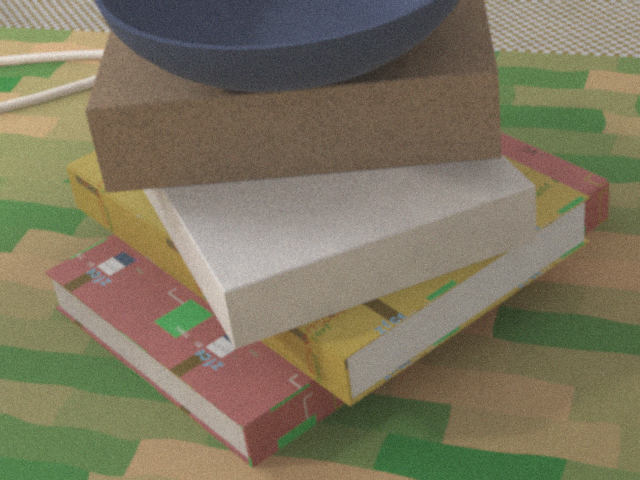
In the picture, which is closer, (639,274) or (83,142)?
(639,274)

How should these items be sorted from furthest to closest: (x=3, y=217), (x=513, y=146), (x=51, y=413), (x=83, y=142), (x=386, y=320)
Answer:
1. (x=83, y=142)
2. (x=3, y=217)
3. (x=513, y=146)
4. (x=51, y=413)
5. (x=386, y=320)

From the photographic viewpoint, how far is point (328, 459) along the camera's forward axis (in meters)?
0.58

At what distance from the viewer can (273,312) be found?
1.862 ft

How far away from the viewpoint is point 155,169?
61.5 centimetres

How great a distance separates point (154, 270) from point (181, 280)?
2.1 cm

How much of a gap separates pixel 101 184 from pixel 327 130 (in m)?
0.15

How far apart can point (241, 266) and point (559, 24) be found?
193.7 centimetres

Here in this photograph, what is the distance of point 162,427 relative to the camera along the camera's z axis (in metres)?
0.61

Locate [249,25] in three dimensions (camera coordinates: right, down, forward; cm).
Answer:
(-3.5, -10.5, 63.6)

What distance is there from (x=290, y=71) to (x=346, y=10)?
0.11 meters

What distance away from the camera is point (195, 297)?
0.65 m

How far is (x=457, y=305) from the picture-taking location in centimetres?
60.0

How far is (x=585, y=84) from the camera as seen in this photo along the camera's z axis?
0.82m

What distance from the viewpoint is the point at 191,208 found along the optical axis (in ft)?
1.99

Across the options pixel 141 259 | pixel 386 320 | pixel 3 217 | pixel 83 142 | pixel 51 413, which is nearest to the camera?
pixel 386 320

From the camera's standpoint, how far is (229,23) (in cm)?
64.0

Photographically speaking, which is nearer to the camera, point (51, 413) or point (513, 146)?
point (51, 413)

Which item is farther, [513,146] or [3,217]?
[3,217]

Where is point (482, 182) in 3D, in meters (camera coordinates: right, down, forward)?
(0.075, -0.026, 0.595)

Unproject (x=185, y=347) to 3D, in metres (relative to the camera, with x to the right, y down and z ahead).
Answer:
(-0.064, 0.051, 0.619)

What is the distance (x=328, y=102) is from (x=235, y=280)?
96mm

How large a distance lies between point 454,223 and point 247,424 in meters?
0.13
